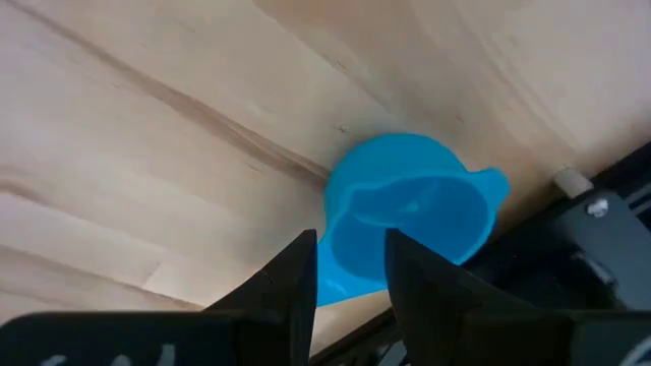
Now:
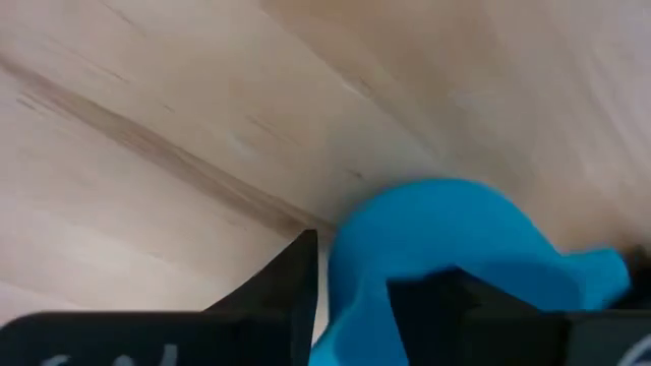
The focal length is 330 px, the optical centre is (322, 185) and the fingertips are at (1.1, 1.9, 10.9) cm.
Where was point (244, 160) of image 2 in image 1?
[261, 120]
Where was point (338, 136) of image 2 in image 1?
[326, 102]
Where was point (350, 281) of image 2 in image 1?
[340, 200]
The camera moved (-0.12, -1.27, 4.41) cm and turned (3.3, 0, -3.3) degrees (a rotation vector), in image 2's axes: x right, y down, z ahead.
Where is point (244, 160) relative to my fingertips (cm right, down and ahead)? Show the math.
Match in image 1: (261, 120)
Lens distortion: small
Without the rotation = (261, 120) rotated by (-3.3, 0, 3.3) degrees = (265, 136)
Parallax in y = 136 - 160 = -24 px
Pixels from centre = 136 - 185 = -49 px
Depth = (focal length · move down - pixels from centre · move ahead) / parallax = (330 · (-1.27) - (-49) · 4.41) / (-24) = (-419.1 - (-216.09)) / (-24) = -203.01 / (-24) = 8.5 cm
Right of the camera = (x - centre x) · depth / focal length = (244 - 322) · 8.5 / 330 = -2.0 cm
Down from the camera = (y - centre y) · depth / focal length = (160 - 185) · 8.5 / 330 = -0.6 cm
Offset = (right, down, depth) - fingertips = (-2.0, -0.6, 8.5) - (1.1, 1.9, 10.9) = (-3.1, -2.5, -2.4) cm
Between the fingers? no
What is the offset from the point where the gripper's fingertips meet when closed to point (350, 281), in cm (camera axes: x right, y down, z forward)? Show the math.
Match in image 1: (340, 200)
Lens distortion: small
Without the rotation = (340, 200) rotated by (-3.3, 0, 3.3) degrees = (339, 220)
Parallax in y = 220 - 281 = -61 px
Pixels from centre = 220 - 185 = 35 px
Depth = (focal length · move down - pixels from centre · move ahead) / parallax = (330 · (-1.27) - 35 · 4.41) / (-61) = (-419.1 - 154.35) / (-61) = -573.45 / (-61) = 9.4 cm
Right of the camera = (x - centre x) · depth / focal length = (350 - 322) · 9.4 / 330 = 0.8 cm
Down from the camera = (y - centre y) · depth / focal length = (281 - 185) · 9.4 / 330 = 2.7 cm
Offset = (right, down, depth) - fingertips = (0.8, 2.7, 9.4) - (1.1, 1.9, 10.9) = (-0.3, 0.8, -1.5) cm
Between the fingers? yes
